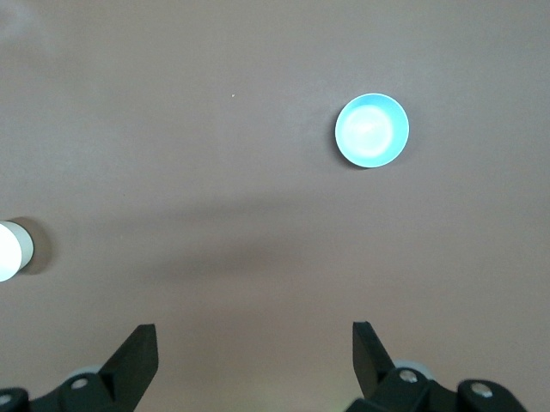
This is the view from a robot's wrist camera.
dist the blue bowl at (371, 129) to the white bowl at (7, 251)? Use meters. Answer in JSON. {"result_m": 0.695}
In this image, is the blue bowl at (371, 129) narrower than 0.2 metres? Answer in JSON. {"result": true}
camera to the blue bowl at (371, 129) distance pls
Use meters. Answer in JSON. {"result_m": 0.578}
